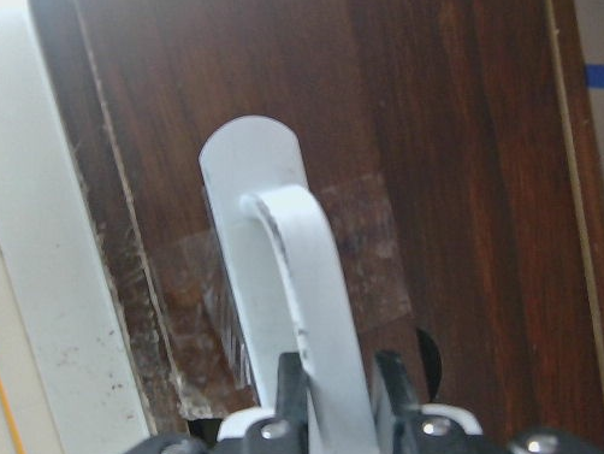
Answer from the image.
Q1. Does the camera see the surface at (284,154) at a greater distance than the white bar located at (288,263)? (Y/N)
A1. Y

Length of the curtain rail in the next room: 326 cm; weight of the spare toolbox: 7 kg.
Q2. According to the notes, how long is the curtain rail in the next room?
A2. The curtain rail in the next room is 326 cm long.

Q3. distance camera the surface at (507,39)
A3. 8.9 inches

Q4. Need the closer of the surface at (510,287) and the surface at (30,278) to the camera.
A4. the surface at (30,278)

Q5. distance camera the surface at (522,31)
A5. 8.9 inches

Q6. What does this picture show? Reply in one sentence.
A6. A gripper's dark fingers are at a white handle mounted on a dark brown wooden surface, with clear tape stuck behind the handle.

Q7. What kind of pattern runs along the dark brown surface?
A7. Wood grain streaks

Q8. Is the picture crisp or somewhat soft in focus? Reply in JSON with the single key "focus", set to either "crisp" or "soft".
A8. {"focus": "soft"}

